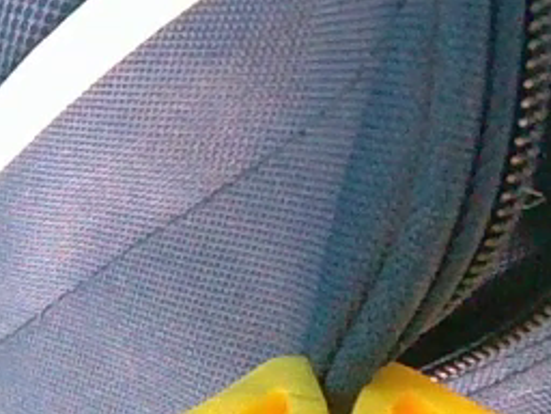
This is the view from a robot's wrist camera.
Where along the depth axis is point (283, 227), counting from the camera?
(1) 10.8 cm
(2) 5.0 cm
1
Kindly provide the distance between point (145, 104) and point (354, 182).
3.1 cm
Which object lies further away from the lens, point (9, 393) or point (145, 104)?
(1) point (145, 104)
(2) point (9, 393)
2
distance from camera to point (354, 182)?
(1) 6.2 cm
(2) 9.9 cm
2
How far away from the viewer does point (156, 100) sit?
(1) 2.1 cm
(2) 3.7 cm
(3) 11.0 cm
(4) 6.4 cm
3
